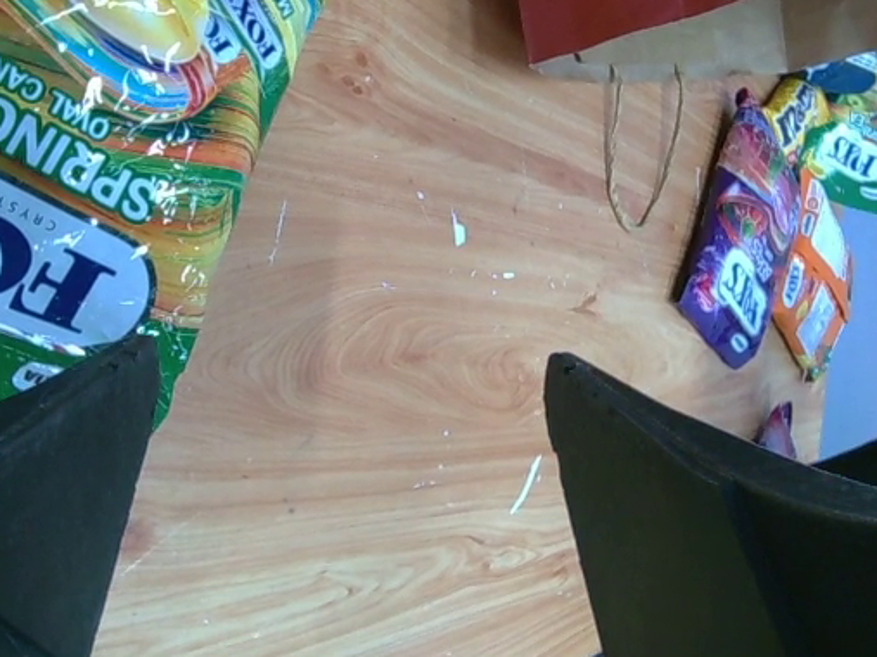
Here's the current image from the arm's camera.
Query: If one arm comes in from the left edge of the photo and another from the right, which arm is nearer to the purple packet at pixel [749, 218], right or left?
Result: Right.
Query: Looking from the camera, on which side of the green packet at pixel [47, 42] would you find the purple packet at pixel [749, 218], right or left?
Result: Right.
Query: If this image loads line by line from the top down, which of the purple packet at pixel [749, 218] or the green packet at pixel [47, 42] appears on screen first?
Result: The green packet.
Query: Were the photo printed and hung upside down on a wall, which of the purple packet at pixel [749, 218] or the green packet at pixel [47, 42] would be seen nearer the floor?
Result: The green packet.
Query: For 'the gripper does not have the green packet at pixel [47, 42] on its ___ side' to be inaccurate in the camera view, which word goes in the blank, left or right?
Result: Left.
